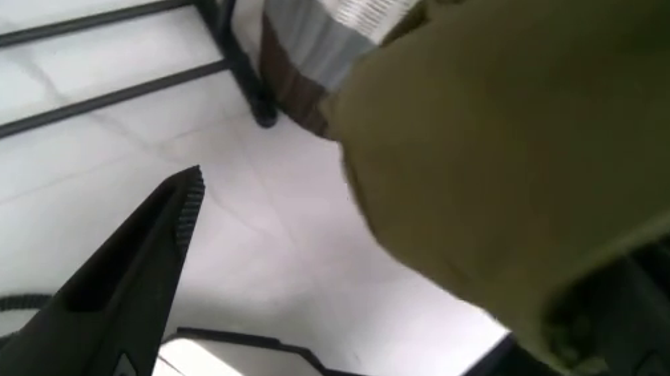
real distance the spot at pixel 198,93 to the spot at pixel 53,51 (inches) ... 9.5
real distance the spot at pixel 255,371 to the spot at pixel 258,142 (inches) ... 17.6
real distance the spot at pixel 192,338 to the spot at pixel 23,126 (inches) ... 18.2
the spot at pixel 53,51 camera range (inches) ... 28.1
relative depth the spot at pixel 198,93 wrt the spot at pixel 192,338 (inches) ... 12.8
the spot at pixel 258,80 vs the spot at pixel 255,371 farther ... spot at pixel 258,80
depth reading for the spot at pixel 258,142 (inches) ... 32.0
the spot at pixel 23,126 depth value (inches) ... 26.1
